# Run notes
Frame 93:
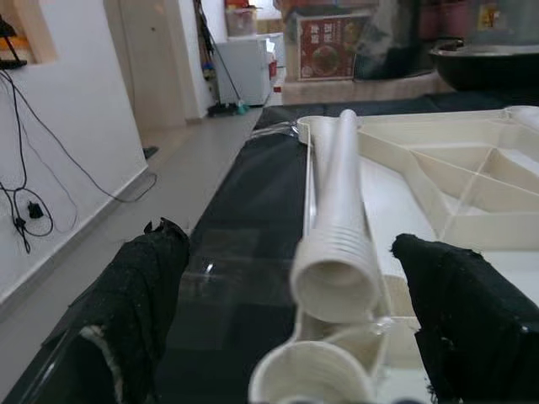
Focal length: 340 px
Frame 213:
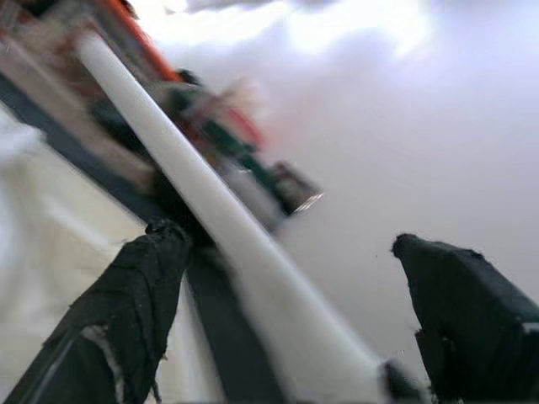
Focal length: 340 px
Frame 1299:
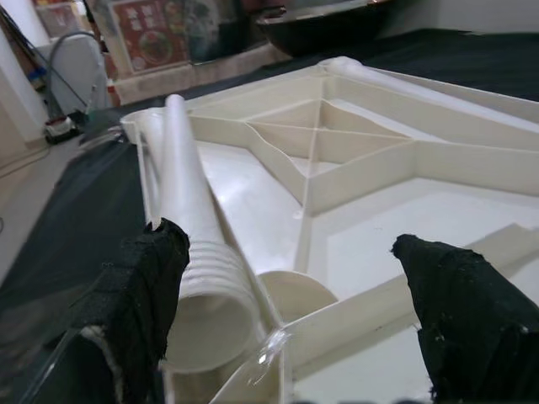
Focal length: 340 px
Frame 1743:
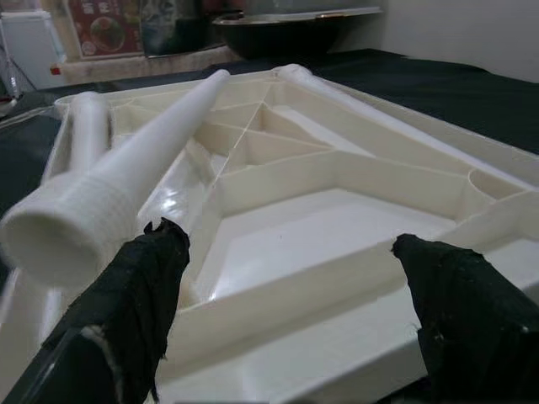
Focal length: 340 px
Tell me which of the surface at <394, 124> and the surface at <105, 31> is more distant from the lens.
The surface at <105, 31> is further.
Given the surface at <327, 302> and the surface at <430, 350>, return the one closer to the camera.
It's the surface at <430, 350>.
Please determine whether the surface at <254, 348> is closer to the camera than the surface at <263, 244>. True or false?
True.
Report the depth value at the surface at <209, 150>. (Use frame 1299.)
411 millimetres from the camera.
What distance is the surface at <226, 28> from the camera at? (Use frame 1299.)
It's 1012 millimetres away.
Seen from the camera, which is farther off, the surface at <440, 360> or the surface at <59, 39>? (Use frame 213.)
My answer is the surface at <59, 39>.
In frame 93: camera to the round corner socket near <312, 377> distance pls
It's roughly 161 millimetres from the lens.
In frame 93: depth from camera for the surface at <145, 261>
Around 77 millimetres.
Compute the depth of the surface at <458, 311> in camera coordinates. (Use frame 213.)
Roughly 74 millimetres from the viewpoint.
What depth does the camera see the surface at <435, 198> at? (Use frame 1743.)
About 232 millimetres from the camera.
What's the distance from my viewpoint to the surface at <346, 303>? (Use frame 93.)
I'd say 174 millimetres.
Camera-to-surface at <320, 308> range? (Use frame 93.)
About 177 millimetres.
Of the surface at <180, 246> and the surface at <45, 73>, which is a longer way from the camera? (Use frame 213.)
The surface at <45, 73> is the farther one.
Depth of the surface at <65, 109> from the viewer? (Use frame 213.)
Estimated at 941 millimetres.
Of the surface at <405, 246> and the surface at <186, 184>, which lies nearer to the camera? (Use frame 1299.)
The surface at <405, 246> is in front.
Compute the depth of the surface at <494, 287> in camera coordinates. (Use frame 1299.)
Roughly 68 millimetres from the viewpoint.
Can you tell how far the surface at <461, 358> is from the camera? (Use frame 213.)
Somewhere near 72 millimetres.
